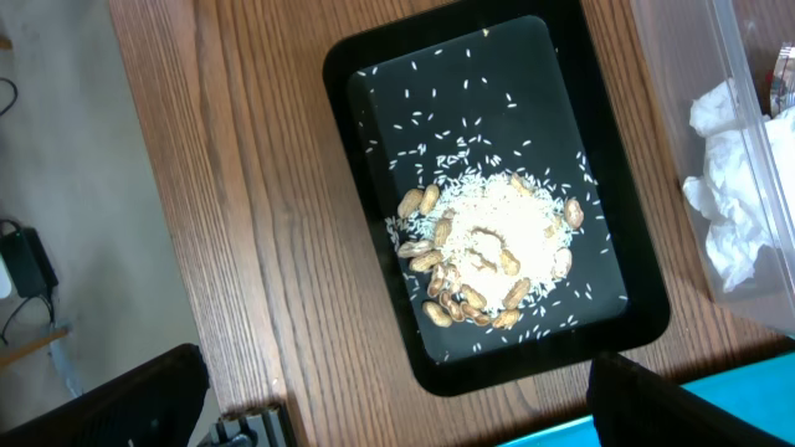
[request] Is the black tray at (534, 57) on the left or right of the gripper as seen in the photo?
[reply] right
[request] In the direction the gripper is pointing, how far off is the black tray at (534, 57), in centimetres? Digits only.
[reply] 27.2
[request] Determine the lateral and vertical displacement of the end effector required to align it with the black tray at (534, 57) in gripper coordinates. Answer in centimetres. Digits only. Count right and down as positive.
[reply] [10.8, -5.1]
